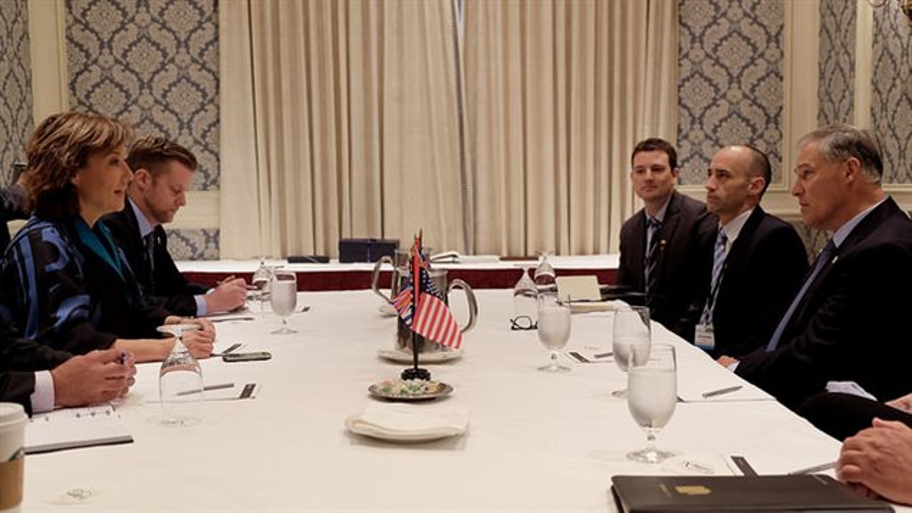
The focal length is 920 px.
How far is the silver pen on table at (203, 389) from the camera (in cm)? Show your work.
Edge pixels: (175, 394), (234, 384)
True span ≈ 12.9 cm
Span in pixels = √((234 − 175)² + (394 − 384)²) = 60 px
Depth = focal length × true span ÷ span in pixels = 920 × 12.9 ÷ 60 = 197.8 cm
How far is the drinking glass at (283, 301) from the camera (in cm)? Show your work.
Edge pixels: (283, 269), (283, 334)
True span ≈ 18.7 cm
Span in pixels = 334 − 269 = 65 px
Depth = focal length × true span ÷ span in pixels = 920 × 18.7 ÷ 65 = 264.7 cm
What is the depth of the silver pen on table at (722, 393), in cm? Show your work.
Edge pixels: (702, 396), (743, 386)
True span ≈ 8.7 cm
Span in pixels = √((743 − 702)² + (396 − 386)²) = 42 px
Depth = focal length × true span ÷ span in pixels = 920 × 8.7 ÷ 42 = 190.6 cm
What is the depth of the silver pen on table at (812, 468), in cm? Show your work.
Edge pixels: (789, 474), (836, 463)
True span ≈ 7.3 cm
Span in pixels = √((836 − 789)² + (474 − 463)²) = 48 px
Depth = focal length × true span ÷ span in pixels = 920 × 7.3 ÷ 48 = 139.9 cm
